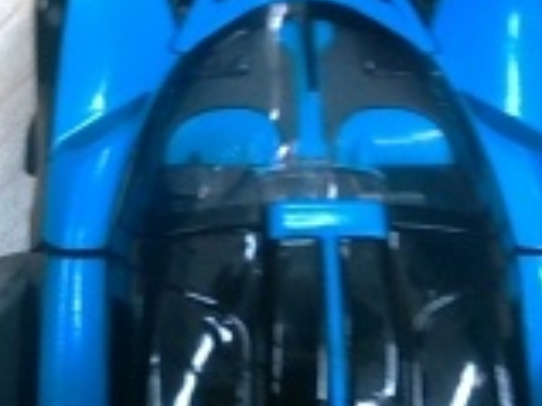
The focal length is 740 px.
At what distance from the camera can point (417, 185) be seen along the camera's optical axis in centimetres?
7.6

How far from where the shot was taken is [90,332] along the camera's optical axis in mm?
74

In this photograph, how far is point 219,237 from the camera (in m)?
0.07

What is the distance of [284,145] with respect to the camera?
7.7 centimetres

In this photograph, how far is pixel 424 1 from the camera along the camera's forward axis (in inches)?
3.38

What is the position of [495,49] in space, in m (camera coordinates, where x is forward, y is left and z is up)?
(0.083, -0.024, 0.016)

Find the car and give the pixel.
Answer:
(305, 76)

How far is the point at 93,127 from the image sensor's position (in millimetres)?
79

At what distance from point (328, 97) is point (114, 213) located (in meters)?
0.03

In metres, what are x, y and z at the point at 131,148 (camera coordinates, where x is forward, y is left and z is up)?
(0.079, 0.015, 0.006)

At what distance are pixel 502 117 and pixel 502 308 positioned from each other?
0.02m

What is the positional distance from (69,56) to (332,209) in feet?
0.11

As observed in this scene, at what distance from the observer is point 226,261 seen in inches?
2.83

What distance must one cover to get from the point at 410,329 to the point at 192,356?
2.1 centimetres

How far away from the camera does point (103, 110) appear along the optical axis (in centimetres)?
8.0
